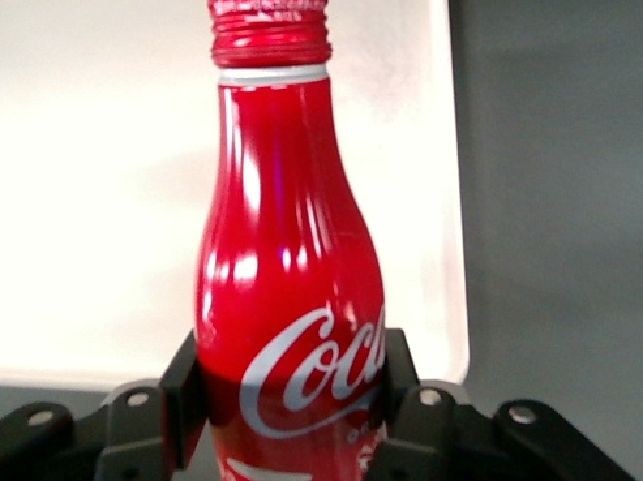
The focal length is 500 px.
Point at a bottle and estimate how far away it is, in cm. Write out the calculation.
Position in the image: (288, 290)
Endpoints: (202, 238), (369, 238)
Size in the image = 369 - 202 = 167 px
Real size ≈ 3.9 cm
Distance from the camera = focal length × real size / size in the image = 500 × 3.9 / 167 = 11.7 cm
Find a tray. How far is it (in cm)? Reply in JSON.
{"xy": [60, 128], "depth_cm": 30.6}
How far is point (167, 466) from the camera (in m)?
0.092
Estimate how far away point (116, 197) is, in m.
0.307
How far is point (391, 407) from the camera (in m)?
0.118
